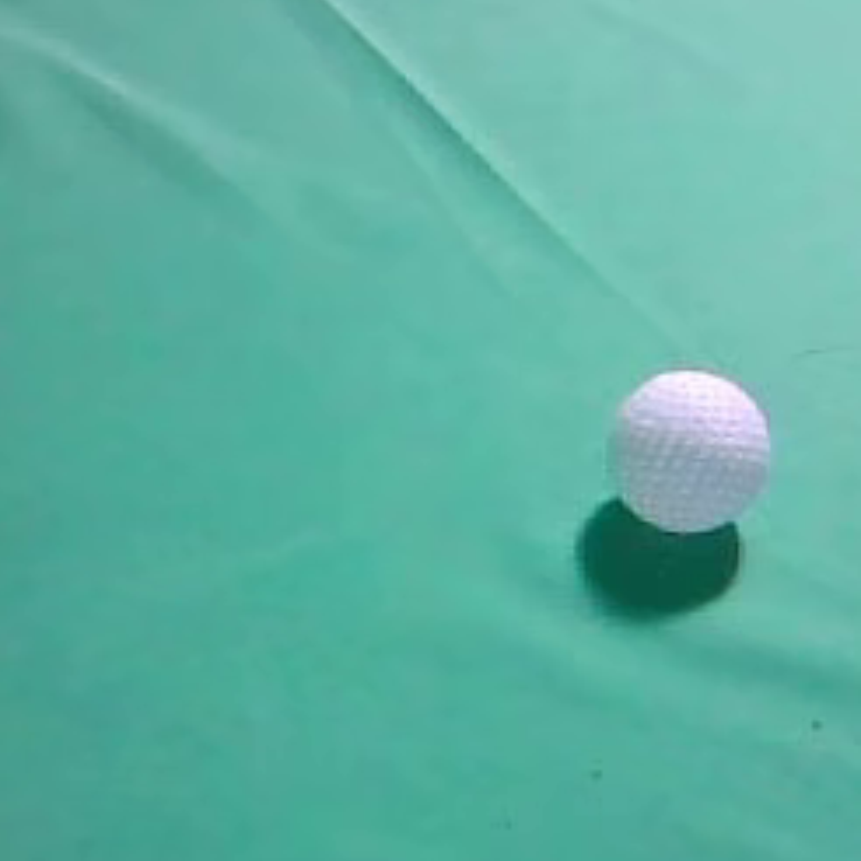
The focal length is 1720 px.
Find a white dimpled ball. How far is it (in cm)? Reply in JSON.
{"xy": [691, 446], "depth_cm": 40.9}
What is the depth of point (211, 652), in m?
0.41
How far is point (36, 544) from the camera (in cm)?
43.4
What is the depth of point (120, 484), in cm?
45.0
